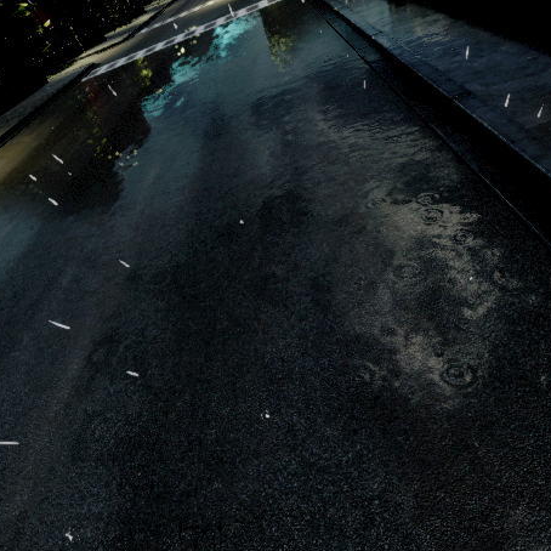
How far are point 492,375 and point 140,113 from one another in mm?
12924

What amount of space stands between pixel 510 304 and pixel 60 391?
15.7ft

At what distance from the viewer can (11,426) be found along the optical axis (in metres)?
4.36

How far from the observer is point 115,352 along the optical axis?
15.4ft

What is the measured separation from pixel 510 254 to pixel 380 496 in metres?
2.59

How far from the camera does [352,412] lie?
3.33 m

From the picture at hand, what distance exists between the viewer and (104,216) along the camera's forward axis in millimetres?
7536

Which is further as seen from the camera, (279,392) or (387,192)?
(387,192)

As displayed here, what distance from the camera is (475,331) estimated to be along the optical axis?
349cm

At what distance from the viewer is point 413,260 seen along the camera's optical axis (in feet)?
14.0

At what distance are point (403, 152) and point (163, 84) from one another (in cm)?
1244

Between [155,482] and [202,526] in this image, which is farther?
[155,482]

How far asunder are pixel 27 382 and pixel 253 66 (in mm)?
11437

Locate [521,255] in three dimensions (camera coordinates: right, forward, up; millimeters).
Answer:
(2383, 3899, 211)

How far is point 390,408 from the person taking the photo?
3.26m

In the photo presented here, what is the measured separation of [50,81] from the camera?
86.8ft

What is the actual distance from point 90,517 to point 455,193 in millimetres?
5048

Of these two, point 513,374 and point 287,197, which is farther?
point 287,197

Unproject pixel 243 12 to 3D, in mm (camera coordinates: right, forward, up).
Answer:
(-1964, 22190, 15978)

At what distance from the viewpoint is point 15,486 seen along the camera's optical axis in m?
3.81

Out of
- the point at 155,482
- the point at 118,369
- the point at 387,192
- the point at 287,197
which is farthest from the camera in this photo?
the point at 287,197

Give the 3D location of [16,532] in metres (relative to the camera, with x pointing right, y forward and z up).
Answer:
(-2.26, 3.49, -2.22)

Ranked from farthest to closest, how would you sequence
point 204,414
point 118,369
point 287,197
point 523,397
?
1. point 287,197
2. point 118,369
3. point 204,414
4. point 523,397
